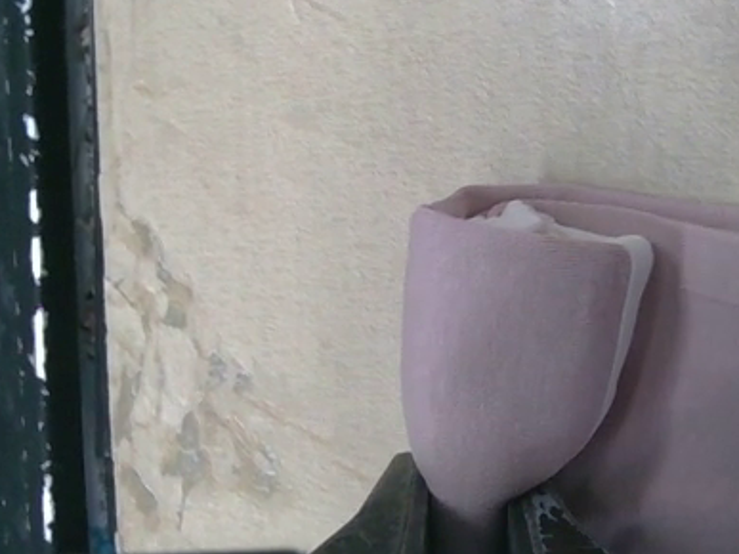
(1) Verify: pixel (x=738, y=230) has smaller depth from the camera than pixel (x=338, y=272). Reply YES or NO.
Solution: YES
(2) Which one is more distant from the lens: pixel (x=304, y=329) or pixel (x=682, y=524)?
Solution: Pixel (x=304, y=329)
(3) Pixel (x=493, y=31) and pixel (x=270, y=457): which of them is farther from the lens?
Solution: Pixel (x=270, y=457)
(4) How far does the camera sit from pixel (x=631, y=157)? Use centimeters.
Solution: 13.6 cm
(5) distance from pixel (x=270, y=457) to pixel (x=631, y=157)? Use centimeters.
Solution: 10.7 cm
